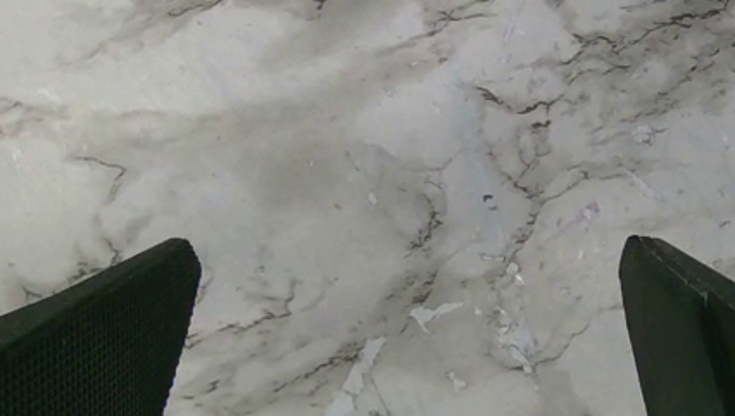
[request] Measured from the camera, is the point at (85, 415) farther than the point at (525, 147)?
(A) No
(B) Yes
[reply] (A)
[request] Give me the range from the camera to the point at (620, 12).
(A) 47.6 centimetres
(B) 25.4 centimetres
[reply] (B)
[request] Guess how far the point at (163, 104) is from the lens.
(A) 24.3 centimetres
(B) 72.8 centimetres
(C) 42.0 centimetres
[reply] (A)
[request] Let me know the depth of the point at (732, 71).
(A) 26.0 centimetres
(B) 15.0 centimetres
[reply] (A)
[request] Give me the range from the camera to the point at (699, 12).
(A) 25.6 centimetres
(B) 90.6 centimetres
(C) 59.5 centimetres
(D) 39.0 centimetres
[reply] (A)
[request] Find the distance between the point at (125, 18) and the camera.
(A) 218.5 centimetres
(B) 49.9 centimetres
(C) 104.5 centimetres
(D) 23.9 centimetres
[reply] (D)
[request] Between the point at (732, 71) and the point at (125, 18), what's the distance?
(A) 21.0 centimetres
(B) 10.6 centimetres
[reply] (A)
